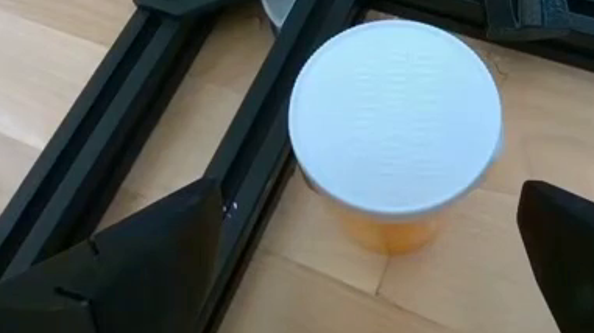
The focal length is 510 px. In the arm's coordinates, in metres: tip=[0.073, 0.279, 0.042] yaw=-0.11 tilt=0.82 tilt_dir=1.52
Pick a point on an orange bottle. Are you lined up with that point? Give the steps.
Orange bottle: pixel (395, 137)
Going straight down, the gripper lands at: (369, 210)
Error right in the picture ≈ 0.007 m
Error up in the picture ≈ 0.014 m
Picture right, in the arm's axes = (cos(yaw), sin(yaw)) = (cos(-0.11), sin(-0.11)) = (0.994, -0.110)
Picture up, in the arm's axes = (-sin(yaw), cos(yaw)) = (0.110, 0.994)
Move = error right · picture right + error up · picture up = 0.007 · (0.994, -0.110) + 0.014 · (0.110, 0.994) = (0.008, 0.013) m
Target = tip + move = (0.073, 0.279) + (0.008, 0.013) = (0.081, 0.292) m
Distance to move = √(0.008² + 0.013²) = 0.015 m
Lined up (within 0.02 m)? 0.015 < 0.02, so yes
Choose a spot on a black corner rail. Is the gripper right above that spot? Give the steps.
Black corner rail: pixel (270, 87)
Going straight down, the gripper lands at: (369, 210)
Error right in the picture ≈ -0.029 m
Error up in the picture ≈ 0.054 m
Picture right, in the arm's axes = (cos(yaw), sin(yaw)) = (cos(-0.11), sin(-0.11)) = (0.994, -0.110)
Picture up, in the arm's axes = (-sin(yaw), cos(yaw)) = (0.110, 0.994)
Move = error right · picture right + error up · picture up = -0.029 · (0.994, -0.110) + 0.054 · (0.110, 0.994) = (-0.023, 0.057) m
Target = tip + move = (0.073, 0.279) + (-0.023, 0.057) = (0.050, 0.336) m
Distance to move = √((-0.023)² + 0.057²) = 0.061 m
Lined up (within 0.02 m)? 0.061 ≥ 0.02, so no
